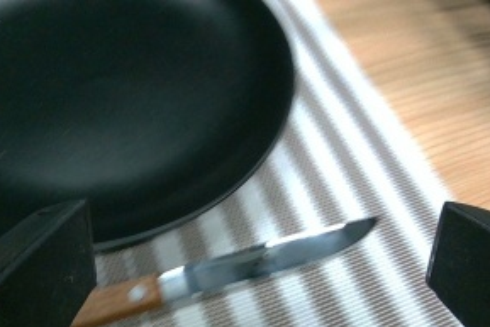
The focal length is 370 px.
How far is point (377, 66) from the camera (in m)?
0.23
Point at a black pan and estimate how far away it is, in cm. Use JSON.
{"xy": [48, 102], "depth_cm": 19.2}
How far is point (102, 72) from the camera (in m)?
0.20
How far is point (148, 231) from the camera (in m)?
0.14
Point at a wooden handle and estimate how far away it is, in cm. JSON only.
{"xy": [128, 299], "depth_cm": 14.5}
